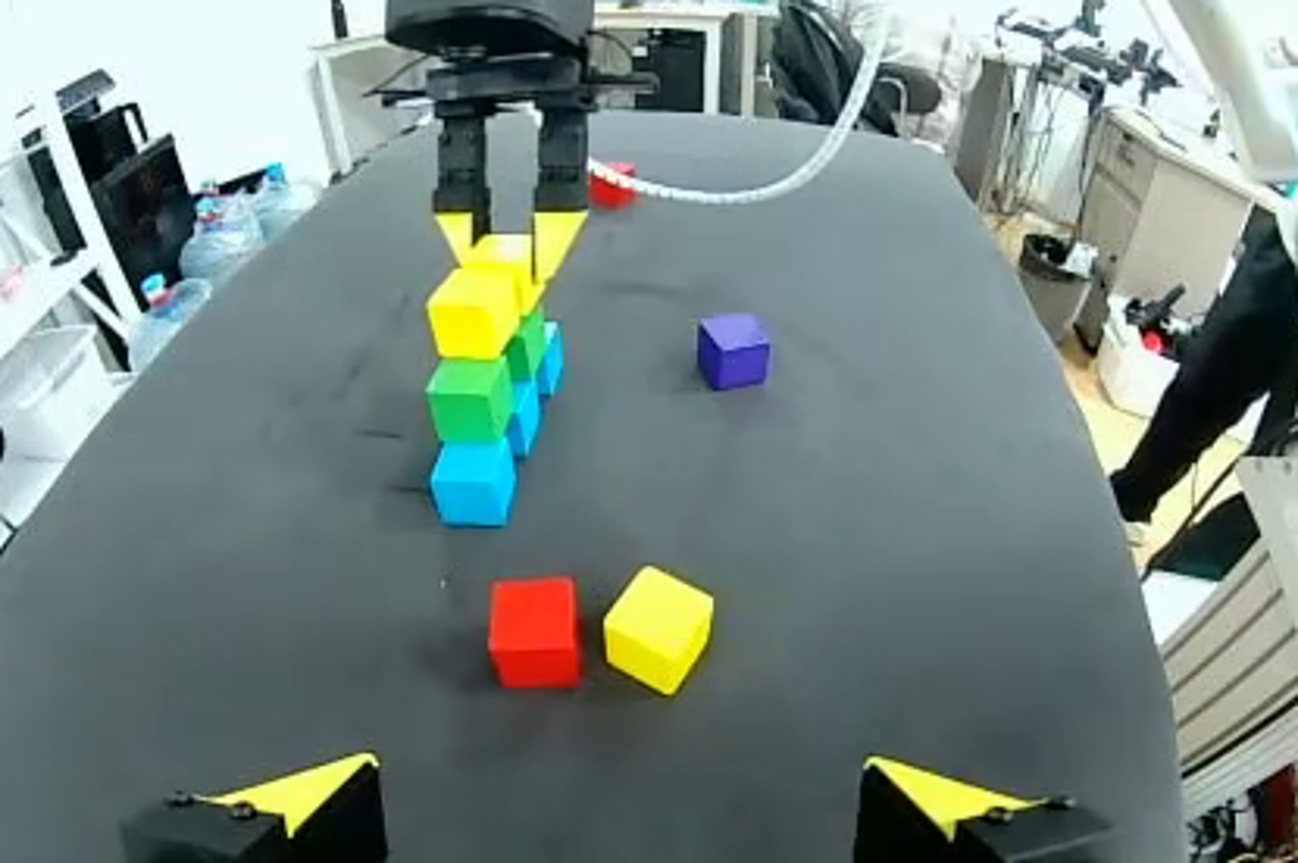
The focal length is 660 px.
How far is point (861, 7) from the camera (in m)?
1.406
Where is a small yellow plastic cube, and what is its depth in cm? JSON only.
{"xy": [501, 254], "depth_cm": 29.5}
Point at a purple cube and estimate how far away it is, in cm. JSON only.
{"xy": [730, 339], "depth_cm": 34.4}
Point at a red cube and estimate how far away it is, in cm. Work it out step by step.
Pixel: (536, 639)
Opposite edges: (534, 580), (534, 686)
Size in pixels = 686 - 580 = 106 px
True size ~ 4.1 cm
Depth = focal length * true size / size in pixels = 660 * 4.1 / 106 = 25.5 cm
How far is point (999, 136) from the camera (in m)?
1.974
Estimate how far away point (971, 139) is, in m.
2.050
